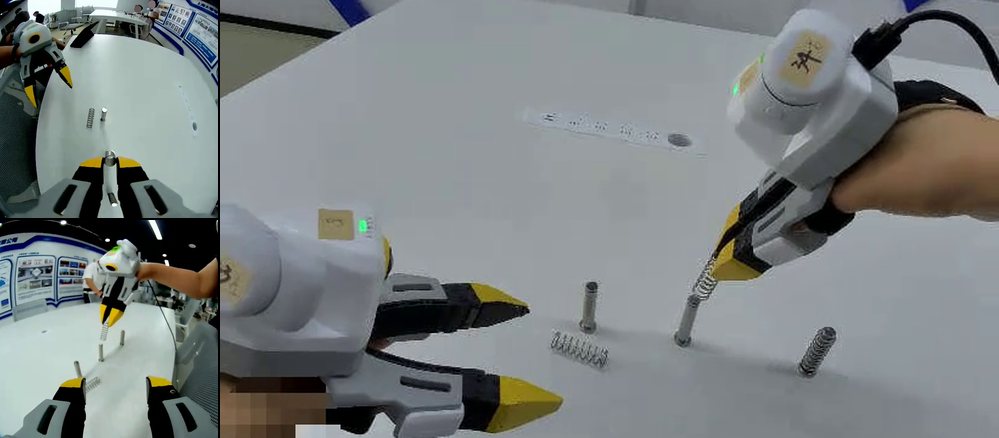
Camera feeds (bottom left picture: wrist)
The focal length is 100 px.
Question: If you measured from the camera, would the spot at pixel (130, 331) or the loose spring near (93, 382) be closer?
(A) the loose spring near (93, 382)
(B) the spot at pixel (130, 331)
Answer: (A)

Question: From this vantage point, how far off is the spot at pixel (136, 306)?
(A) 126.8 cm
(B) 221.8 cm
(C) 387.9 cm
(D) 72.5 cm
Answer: (A)

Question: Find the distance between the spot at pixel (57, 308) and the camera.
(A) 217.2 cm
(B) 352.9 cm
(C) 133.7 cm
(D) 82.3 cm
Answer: (A)

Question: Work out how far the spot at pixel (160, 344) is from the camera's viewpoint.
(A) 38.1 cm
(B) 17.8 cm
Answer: (A)

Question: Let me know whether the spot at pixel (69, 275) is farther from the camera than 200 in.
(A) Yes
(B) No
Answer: (B)

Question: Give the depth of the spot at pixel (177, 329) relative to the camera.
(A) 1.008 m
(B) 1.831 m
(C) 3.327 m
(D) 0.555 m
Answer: (A)

